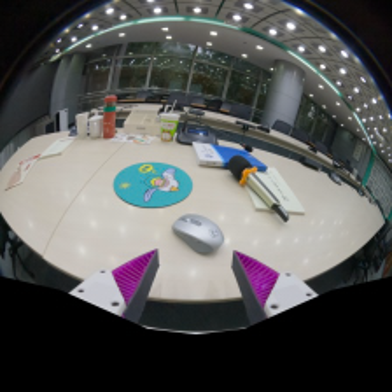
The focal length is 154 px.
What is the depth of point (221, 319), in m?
0.732
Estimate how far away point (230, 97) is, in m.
4.568
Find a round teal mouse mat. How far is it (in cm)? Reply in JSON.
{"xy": [154, 182], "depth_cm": 40.1}
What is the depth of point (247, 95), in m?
4.534
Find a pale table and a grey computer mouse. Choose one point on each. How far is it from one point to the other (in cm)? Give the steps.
Pale table: at (70, 211), depth ≈ 26.1 cm
Grey computer mouse: at (198, 232), depth ≈ 26.1 cm
Offset in the image plane ≈ 29.5 cm
Depth offset = 26.1 - 26.1 = 0.0 cm
Total distance = sqrt(offset in the image plane^2 + depth offset^2) = sqrt(29.5^2 + 0.0^2) = 29.5 cm
